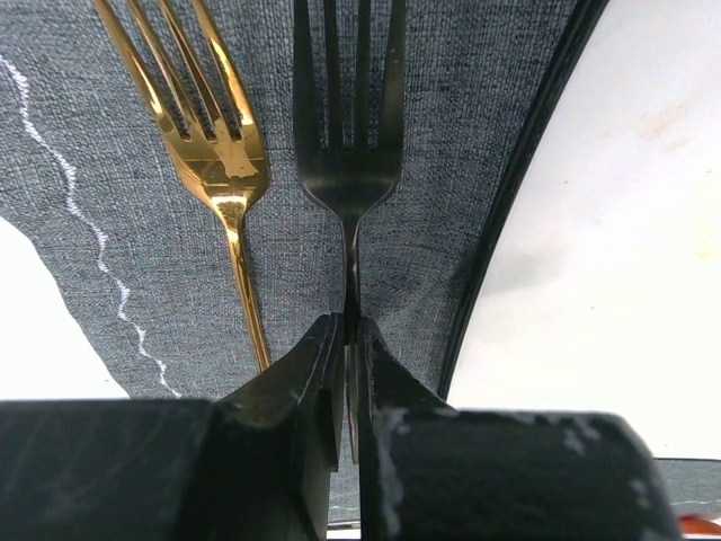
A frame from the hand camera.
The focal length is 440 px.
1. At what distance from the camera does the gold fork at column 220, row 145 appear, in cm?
11 cm
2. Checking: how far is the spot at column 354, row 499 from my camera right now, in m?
0.06 m
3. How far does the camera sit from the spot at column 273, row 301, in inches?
6 in
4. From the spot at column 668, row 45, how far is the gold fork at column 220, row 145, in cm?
10 cm
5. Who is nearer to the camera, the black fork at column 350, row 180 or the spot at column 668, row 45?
the spot at column 668, row 45
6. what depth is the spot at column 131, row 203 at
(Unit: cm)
12 cm
